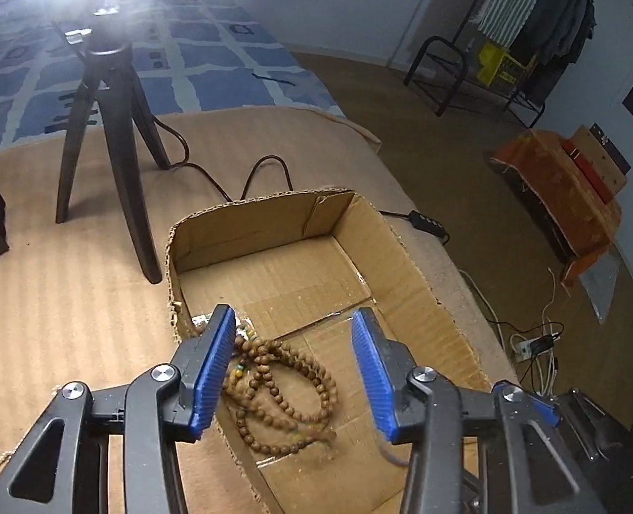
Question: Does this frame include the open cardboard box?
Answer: Yes.

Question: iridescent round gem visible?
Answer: No.

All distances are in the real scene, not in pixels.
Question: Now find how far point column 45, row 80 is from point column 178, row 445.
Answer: 0.594 metres.

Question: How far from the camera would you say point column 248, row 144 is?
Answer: 0.350 metres.

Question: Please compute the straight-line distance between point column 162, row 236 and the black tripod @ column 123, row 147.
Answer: 0.104 metres.

